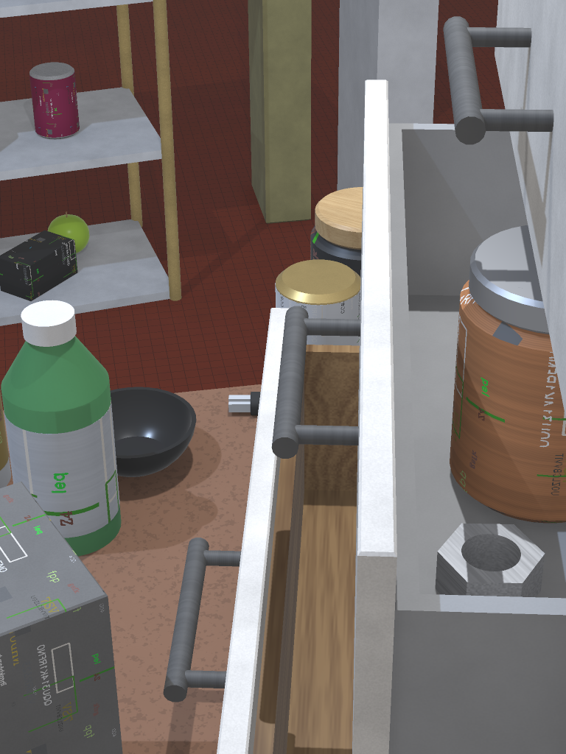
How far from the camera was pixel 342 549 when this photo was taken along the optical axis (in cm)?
86.6

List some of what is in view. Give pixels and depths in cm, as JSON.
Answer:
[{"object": "nut", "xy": [489, 557], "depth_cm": 62.7}, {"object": "bottle", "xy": [63, 428], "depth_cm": 83.4}]

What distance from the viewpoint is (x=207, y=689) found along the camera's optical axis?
78.8 centimetres

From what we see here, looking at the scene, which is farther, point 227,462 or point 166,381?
point 166,381

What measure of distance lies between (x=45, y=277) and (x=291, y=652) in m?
1.848

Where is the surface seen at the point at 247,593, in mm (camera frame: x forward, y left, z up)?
(644, 16, -95)

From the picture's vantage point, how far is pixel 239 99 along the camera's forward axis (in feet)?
10.985

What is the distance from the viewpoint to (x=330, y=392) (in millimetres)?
877

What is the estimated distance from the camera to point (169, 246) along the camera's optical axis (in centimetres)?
250.1

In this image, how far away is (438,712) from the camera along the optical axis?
1.584 feet

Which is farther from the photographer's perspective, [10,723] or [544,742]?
[10,723]

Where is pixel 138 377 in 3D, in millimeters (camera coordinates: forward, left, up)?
(2347, 230, -1)

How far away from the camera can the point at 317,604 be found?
826mm

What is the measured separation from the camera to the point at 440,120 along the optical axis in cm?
323.2

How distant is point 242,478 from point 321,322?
0.285 metres

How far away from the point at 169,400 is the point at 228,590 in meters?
0.170

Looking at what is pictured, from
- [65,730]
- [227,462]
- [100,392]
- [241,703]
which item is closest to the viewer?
[241,703]

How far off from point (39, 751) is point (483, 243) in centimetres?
29.0
